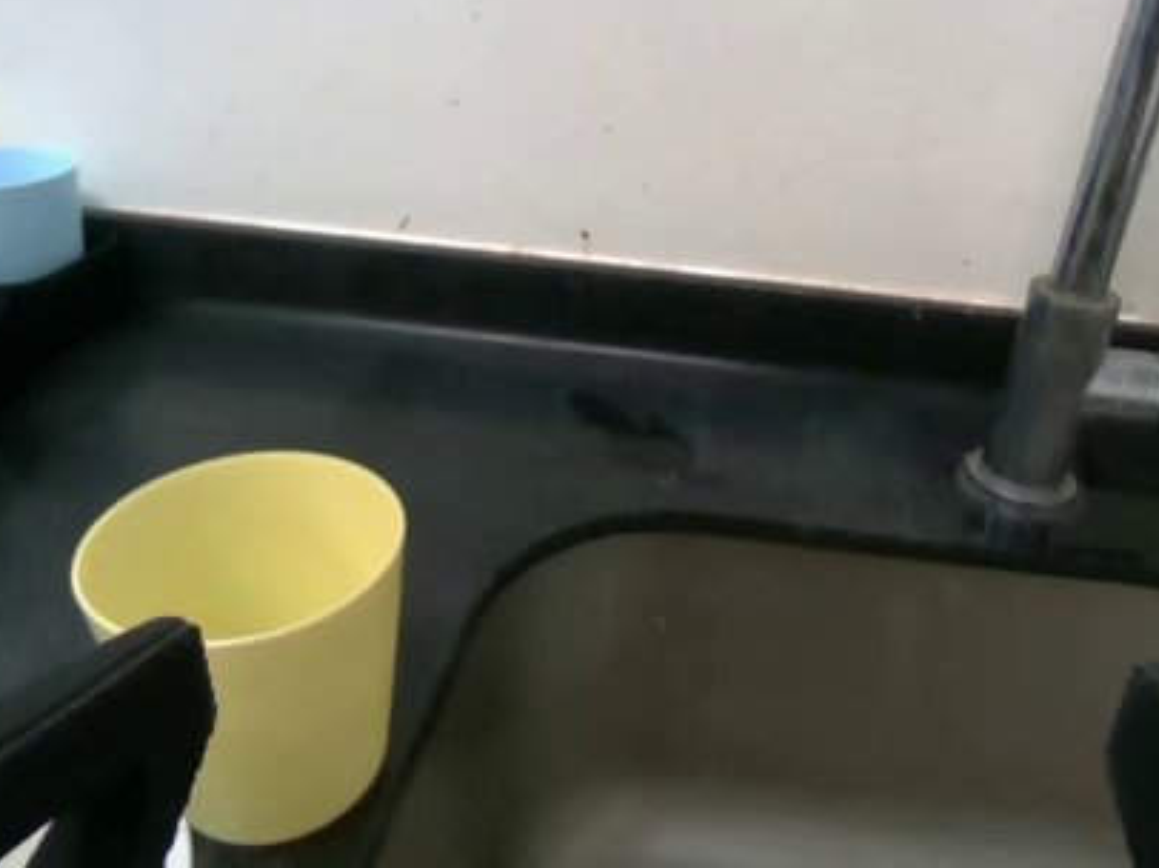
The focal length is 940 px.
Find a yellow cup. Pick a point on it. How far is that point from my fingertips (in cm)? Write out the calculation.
Where the fingertips would meet: pixel (670, 643), depth ≈ 9.8 cm
Yellow cup: pixel (249, 543), depth ≈ 26.3 cm
Ahead = object depth − fingertip depth = 26.3 − 9.8 = 16.5 cm
Right of the fingertips ≈ -11.8 cm
Down from the fingertips ≈ 2.1 cm
Straight-line distance = √(ahead² + right² + down²) = √(16.5² + (-11.8)² + 2.1²) = 20.4 cm
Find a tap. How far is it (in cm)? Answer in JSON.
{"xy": [1074, 381], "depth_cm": 39.7}
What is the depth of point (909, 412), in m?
0.487
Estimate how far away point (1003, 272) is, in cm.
50.7
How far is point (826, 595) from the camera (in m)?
0.401
